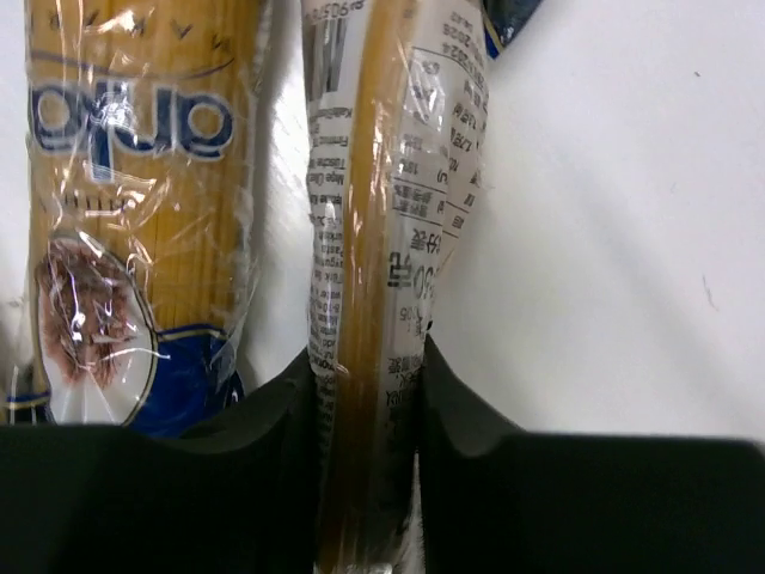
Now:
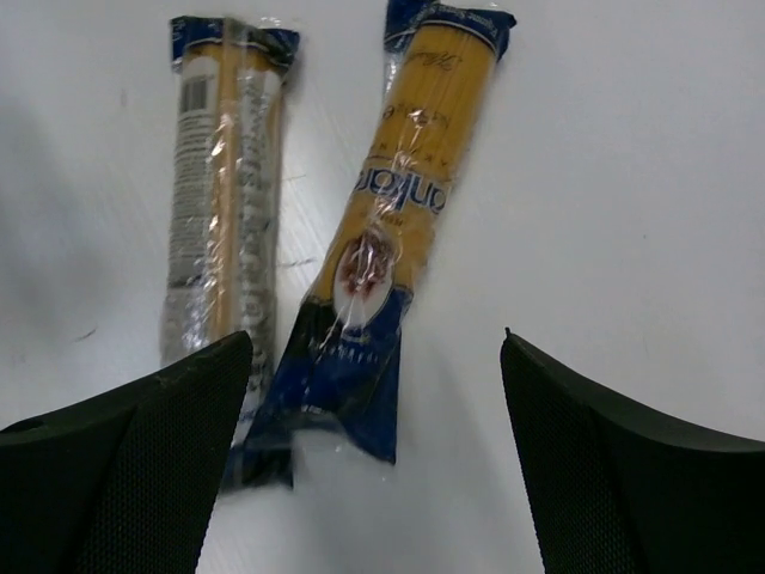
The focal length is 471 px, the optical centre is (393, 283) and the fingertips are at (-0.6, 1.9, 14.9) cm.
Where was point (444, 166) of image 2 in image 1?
[186, 38]
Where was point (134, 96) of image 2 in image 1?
out of view
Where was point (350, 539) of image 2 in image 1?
out of view
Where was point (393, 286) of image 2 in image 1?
[160, 337]
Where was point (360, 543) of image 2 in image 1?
out of view
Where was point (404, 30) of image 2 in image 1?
out of view
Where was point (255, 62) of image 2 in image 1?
out of view
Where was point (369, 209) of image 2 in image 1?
[48, 191]
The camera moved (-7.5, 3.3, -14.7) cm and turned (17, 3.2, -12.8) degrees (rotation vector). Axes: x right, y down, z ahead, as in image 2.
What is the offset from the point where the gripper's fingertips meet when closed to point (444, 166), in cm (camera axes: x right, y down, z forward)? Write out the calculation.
Match in image 1: (186, 38)
Lens distortion: small
With the camera's turn undone = (186, 38) rotated by (-17, -3.2, 12.8) degrees = (219, 154)
Parallax in x = 219 − 444 = -225 px
Pixels from centre = 219 − 393 = -174 px
Depth = (focal length × move right − pixels from centre × move ahead) ÷ parallax = (471 × (-7.5) − (-174) × (-14.7)) ÷ (-225) = (-3532.5 − 2557.8) ÷ (-225) = -6090.3 ÷ (-225) = 27.1 cm
Right of the camera = (x − centre x) × depth ÷ focal length = (444 − 393) × 27.1 ÷ 471 = 2.9 cm
Down from the camera = (y − centre y) × depth ÷ focal length = (166 − 283) × 27.1 ÷ 471 = -6.7 cm
Offset = (right, down, depth) − fingertips = (2.9, -6.7, 27.1) − (-0.6, 1.9, 14.9) = (3.5, -8.6, 12.2) cm
If I closed now, would that point be between the fingertips? no
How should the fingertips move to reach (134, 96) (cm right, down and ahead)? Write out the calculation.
Match in image 1: out of view, so can't triangulate
Depth by eye ≈ 28.6 cm
Right of the camera ≈ -15.9 cm
Down from the camera ≈ -11.5 cm
Offset = (right, down, depth) − fingertips = (-15.9, -11.5, 28.6) − (-0.6, 1.9, 14.9) = (-15.3, -13.4, 13.7) cm
If I closed now, would that point be between the fingertips? no
